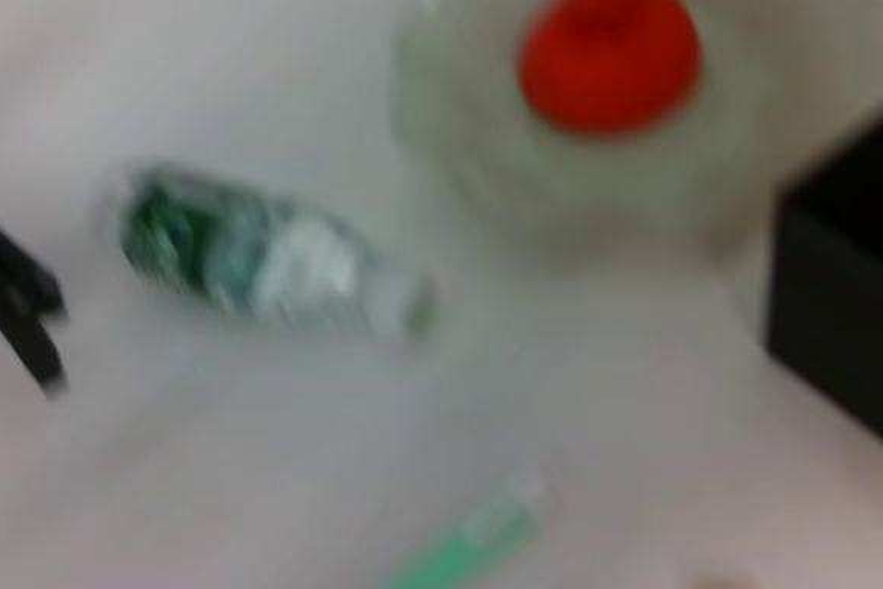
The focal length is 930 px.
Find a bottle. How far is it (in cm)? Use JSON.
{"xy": [265, 257], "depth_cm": 42.0}
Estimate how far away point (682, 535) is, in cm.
34.2
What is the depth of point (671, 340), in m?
0.392
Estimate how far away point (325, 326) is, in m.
0.450
